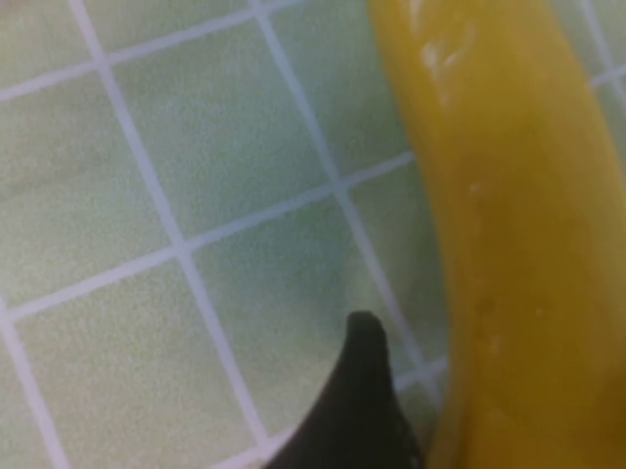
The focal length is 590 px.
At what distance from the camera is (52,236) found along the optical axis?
0.13 meters

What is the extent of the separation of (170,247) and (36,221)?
2.9cm

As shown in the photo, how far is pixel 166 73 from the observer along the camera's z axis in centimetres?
13.9

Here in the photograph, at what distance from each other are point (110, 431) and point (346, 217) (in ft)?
0.23

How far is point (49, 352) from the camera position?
0.13m

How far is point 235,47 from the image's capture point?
0.468 feet

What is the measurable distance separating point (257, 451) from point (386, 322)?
41mm

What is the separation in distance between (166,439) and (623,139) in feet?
0.44

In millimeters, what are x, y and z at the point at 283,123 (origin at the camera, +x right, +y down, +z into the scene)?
(-5, -28, 142)

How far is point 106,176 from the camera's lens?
13.4cm

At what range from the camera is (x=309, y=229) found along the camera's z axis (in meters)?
0.14

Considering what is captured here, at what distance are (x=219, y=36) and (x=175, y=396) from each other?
0.09 m

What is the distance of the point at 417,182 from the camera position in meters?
0.14

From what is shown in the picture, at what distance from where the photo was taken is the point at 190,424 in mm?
130

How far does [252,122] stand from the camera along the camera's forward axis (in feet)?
0.46

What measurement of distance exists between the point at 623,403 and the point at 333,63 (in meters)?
0.10

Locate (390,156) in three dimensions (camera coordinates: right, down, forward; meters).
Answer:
(0.021, -0.021, 0.145)

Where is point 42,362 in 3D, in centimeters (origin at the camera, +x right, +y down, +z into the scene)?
(-5.6, 2.6, 12.7)
